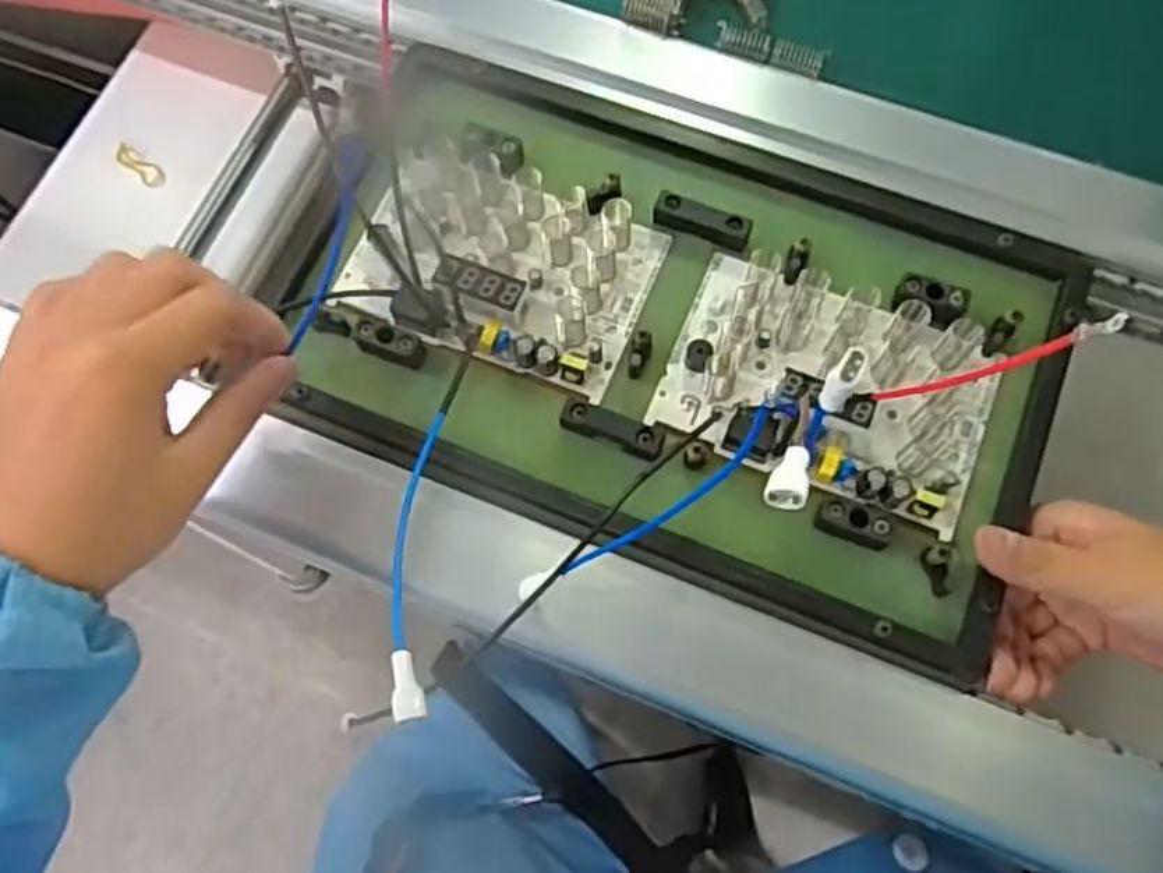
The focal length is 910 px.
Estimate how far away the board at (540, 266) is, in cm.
41.0
